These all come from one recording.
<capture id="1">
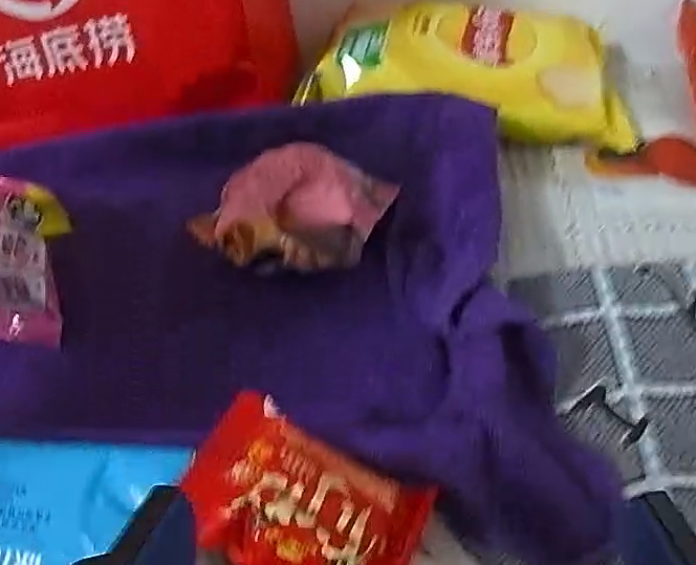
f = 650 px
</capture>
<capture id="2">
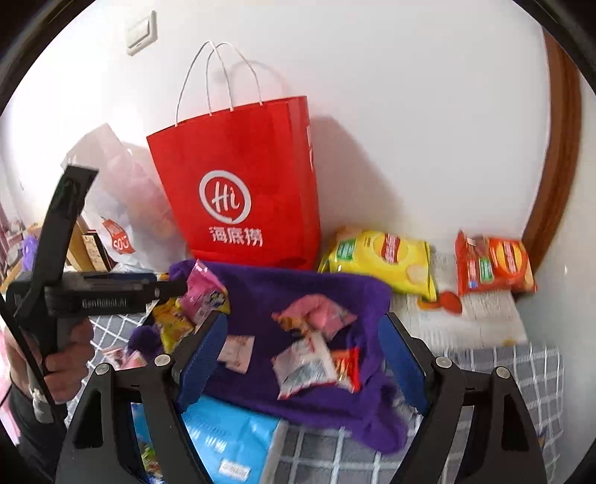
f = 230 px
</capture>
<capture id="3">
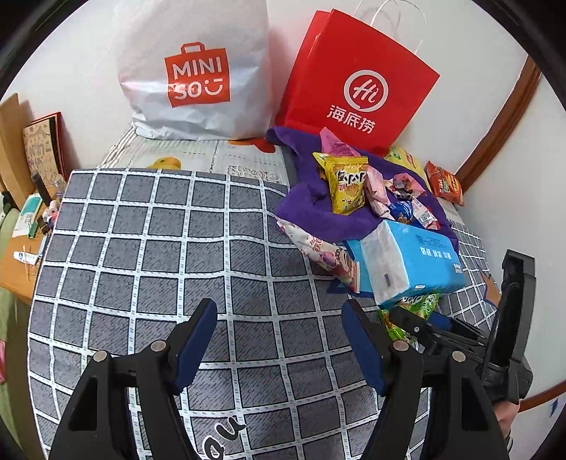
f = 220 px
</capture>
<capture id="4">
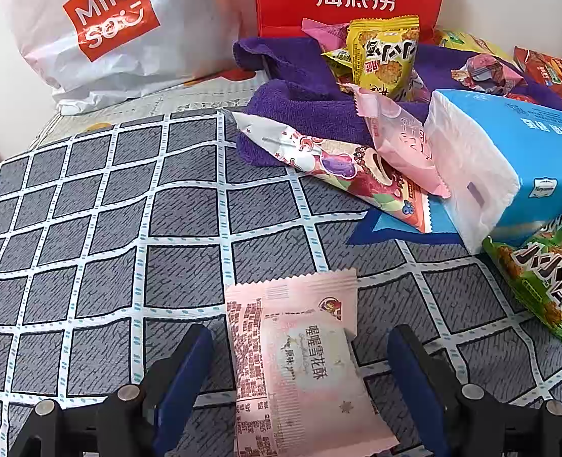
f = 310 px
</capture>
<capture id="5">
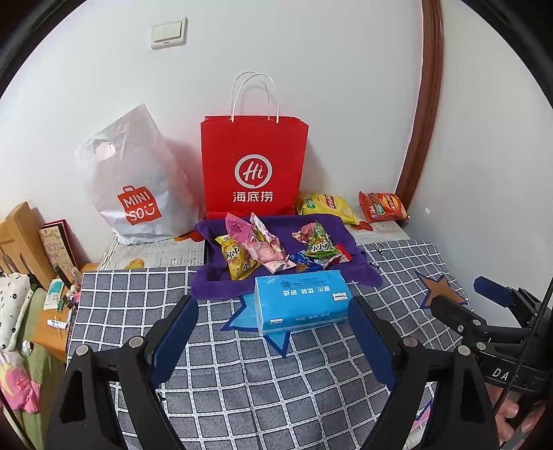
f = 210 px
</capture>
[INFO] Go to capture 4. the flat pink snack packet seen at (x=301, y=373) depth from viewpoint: 0.10 m.
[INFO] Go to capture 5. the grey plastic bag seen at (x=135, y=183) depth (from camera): 0.36 m.
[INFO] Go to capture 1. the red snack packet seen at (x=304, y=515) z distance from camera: 0.16 m.
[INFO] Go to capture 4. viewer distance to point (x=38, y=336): 0.12 m.
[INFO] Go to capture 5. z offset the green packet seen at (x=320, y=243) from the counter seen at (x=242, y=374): 0.15 m.
